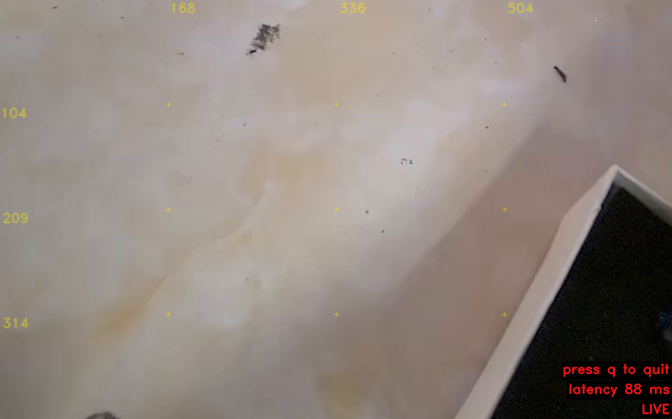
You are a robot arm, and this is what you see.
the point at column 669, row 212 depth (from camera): 0.133 m
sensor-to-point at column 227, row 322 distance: 0.157 m
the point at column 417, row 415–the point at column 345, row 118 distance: 0.080 m
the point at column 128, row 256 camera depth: 0.161 m
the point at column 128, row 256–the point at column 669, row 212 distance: 0.139 m
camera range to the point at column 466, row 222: 0.164 m
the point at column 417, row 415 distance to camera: 0.151 m
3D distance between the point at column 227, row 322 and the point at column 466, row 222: 0.070 m
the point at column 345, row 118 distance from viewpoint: 0.172 m
